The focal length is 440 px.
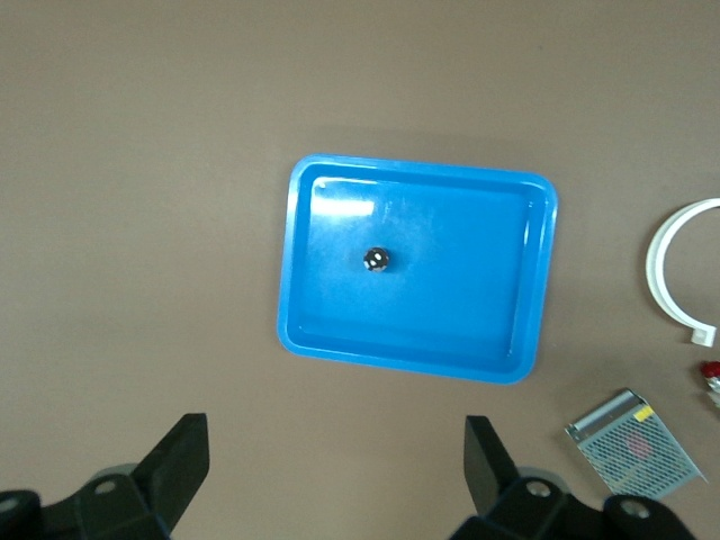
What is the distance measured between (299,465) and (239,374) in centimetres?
15.7

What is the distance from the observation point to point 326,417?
2.006 ft

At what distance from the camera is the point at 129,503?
0.321 feet

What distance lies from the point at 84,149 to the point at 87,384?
34.6 cm

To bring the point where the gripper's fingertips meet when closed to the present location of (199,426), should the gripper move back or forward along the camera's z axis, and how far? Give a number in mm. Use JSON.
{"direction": "back", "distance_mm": 19}

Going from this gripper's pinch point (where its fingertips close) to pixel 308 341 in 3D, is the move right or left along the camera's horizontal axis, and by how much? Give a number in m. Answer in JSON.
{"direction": "left", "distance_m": 0.063}

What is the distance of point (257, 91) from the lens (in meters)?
0.582

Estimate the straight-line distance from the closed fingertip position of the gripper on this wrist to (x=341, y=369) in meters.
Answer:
0.444

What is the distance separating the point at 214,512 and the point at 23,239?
1.624ft

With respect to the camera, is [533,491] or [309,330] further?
[309,330]

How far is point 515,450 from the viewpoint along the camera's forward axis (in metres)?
0.586

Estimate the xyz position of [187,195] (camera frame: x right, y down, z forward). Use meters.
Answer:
(-0.245, -0.111, 0.605)

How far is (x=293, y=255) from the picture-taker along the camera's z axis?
57.2cm

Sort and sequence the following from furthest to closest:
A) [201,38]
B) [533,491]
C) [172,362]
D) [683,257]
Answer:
[172,362], [201,38], [683,257], [533,491]

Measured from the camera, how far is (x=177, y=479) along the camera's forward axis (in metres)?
0.127

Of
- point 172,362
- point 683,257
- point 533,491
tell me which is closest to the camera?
point 533,491

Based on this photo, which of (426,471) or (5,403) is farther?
(5,403)

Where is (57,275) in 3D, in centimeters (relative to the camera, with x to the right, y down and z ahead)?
(-45.1, 0.0, 63.8)

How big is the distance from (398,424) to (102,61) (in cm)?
65.1

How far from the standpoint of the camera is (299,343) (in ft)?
1.902

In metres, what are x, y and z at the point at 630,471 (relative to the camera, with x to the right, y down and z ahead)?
(0.330, 0.243, 0.533)

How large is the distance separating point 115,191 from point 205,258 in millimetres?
163

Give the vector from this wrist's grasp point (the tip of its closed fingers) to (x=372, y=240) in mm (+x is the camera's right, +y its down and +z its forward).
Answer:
(23, -108, 417)

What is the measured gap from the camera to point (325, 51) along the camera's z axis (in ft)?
1.860

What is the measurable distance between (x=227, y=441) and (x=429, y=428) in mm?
292

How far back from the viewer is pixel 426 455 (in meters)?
0.600

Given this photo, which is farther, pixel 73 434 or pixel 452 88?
pixel 73 434
